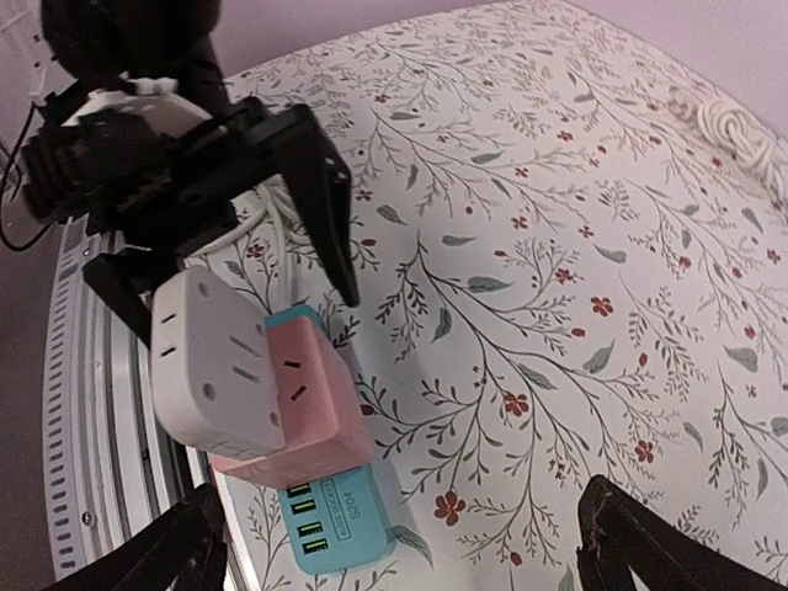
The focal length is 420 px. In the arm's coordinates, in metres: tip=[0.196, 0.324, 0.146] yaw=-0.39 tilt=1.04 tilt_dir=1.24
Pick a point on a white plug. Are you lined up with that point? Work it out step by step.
White plug: pixel (212, 374)
Going straight down, the gripper lands at: (428, 530)
Error right in the image ≈ -0.059 m
Error up in the image ≈ 0.040 m
Image right, in the arm's axes = (cos(yaw), sin(yaw)) = (cos(-0.39), sin(-0.39)) = (0.925, -0.380)
Image up, in the arm's axes = (-sin(yaw), cos(yaw)) = (0.380, 0.925)
Move = error right × image right + error up × image up = -0.059 × (0.925, -0.380) + 0.040 × (0.380, 0.925) = (-0.039, 0.059) m
Target = tip + move = (0.196, 0.324) + (-0.039, 0.059) = (0.157, 0.383) m
Distance to move = √((-0.039)² + 0.059²) = 0.071 m
Lined up (within 0.02 m)? 0.071 ≥ 0.02, so no
